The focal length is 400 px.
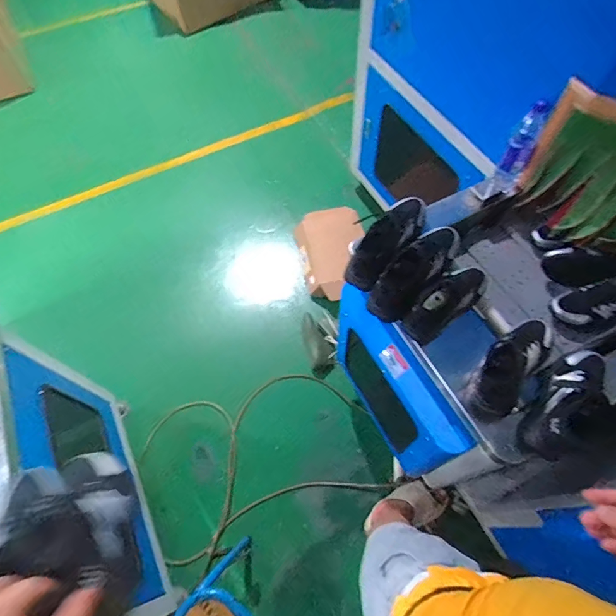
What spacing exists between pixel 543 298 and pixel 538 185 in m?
0.293

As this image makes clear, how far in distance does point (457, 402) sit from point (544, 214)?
0.617 metres

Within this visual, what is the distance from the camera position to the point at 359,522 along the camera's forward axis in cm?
139.9

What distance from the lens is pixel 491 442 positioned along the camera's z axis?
31.08 inches

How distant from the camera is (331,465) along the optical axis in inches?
57.61

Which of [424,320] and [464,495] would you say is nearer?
[424,320]

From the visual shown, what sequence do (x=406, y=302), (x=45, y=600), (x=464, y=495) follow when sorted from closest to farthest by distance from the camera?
(x=45, y=600), (x=406, y=302), (x=464, y=495)

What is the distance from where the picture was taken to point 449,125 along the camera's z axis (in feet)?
4.180

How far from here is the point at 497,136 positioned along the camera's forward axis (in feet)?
3.657

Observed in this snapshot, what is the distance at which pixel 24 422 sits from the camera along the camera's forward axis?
90.3 centimetres

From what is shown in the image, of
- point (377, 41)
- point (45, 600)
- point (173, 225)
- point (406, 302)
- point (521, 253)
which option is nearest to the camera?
point (45, 600)

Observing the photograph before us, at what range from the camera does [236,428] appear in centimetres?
148.5

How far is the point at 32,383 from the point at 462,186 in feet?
4.563

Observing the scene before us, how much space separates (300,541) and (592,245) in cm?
124.0

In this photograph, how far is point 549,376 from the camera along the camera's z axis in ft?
2.601

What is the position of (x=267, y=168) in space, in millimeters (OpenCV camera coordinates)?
(-205, -710, 2066)

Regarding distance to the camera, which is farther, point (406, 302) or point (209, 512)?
point (209, 512)

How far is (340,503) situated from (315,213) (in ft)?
4.101

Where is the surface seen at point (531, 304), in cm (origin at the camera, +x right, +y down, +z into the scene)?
(55.7, -0.9, 100.9)

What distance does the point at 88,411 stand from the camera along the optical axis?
1259 millimetres

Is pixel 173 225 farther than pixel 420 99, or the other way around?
pixel 173 225

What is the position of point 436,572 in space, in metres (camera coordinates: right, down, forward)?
(0.175, 0.361, 0.552)

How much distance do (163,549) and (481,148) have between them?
5.286ft
